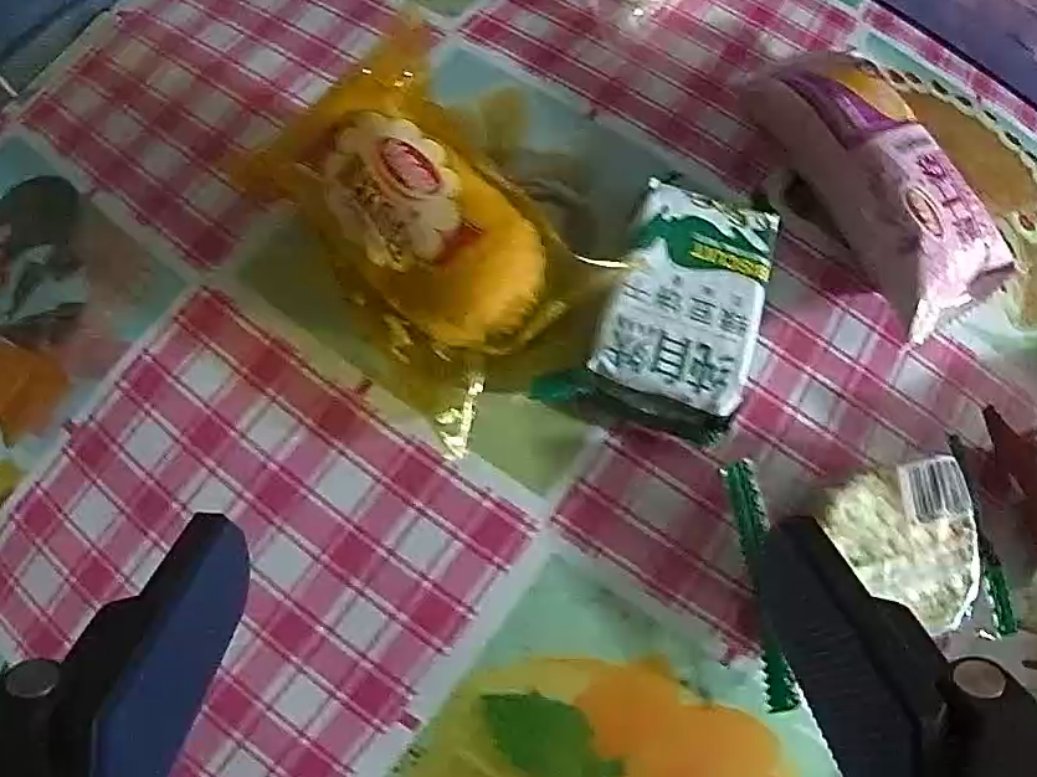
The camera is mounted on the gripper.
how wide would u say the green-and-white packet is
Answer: About 4.0 cm.
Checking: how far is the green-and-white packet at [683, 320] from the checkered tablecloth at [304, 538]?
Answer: About 11.4 cm.
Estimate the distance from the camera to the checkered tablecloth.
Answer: About 19.0 cm.
